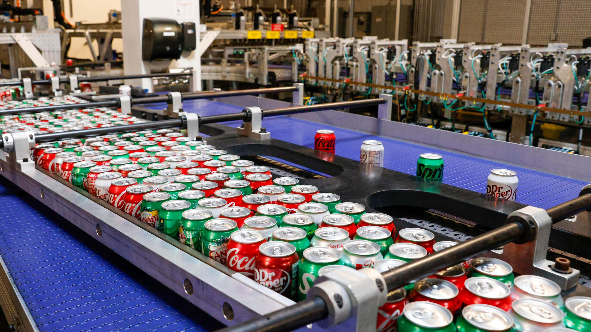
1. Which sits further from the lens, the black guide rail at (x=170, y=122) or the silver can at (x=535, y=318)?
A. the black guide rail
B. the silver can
A
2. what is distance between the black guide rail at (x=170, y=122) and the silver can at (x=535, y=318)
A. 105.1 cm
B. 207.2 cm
A
